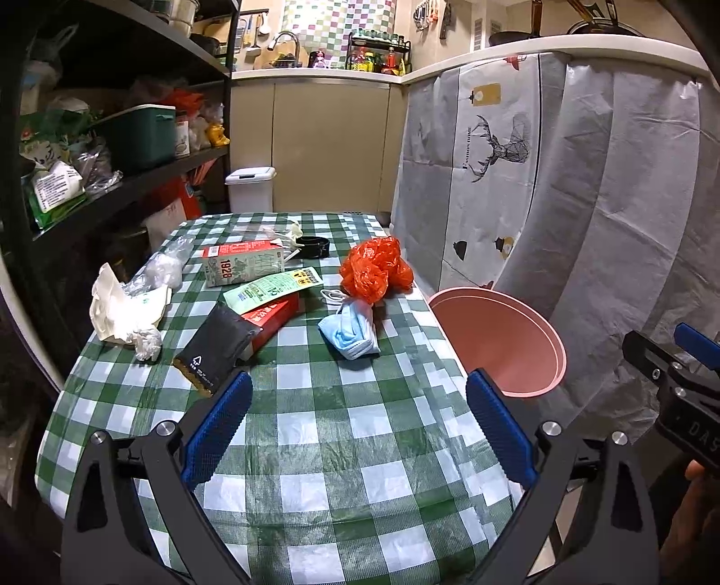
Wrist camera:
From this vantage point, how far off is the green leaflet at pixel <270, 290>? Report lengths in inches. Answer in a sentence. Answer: Looking through the camera, the green leaflet at pixel <270, 290> is about 12.2 in away.
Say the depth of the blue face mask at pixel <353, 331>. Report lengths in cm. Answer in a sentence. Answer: Along the camera's viewing axis, the blue face mask at pixel <353, 331> is 27.5 cm out.
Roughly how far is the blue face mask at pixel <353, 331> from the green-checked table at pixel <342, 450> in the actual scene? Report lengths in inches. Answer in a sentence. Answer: Measured in 3D, the distance from the blue face mask at pixel <353, 331> to the green-checked table at pixel <342, 450> is 4.7 in.
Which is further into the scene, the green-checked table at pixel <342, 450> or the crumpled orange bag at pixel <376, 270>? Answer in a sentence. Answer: Of the green-checked table at pixel <342, 450> and the crumpled orange bag at pixel <376, 270>, the more remote from the camera is the crumpled orange bag.
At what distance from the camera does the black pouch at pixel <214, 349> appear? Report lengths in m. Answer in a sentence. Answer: From where the picture was taken, the black pouch at pixel <214, 349> is about 0.237 m away.
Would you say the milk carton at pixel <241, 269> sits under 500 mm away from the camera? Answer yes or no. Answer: Yes
